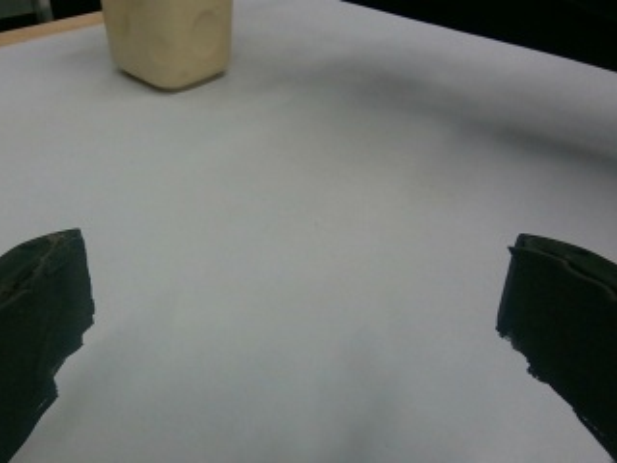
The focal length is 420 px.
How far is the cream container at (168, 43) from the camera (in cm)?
33.6
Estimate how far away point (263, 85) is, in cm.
35.8
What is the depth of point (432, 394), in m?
0.161
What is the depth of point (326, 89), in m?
0.363
